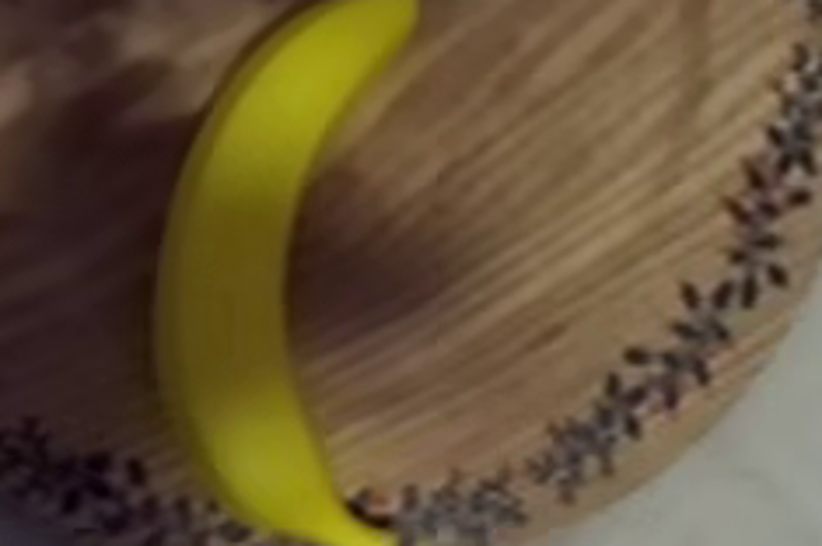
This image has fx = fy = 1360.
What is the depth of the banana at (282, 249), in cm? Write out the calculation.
Actual size: about 12.4 cm
Edge pixels: (270, 529), (292, 18)
Size in the image = sqrt((292 - 270)^2 + (529 - 18)^2) = 511 px
Depth = focal length * actual size / size in the image = 1360 * 12.4 / 511 = 33.0 cm
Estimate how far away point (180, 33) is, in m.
0.349
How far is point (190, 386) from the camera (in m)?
0.319
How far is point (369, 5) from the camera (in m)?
0.329
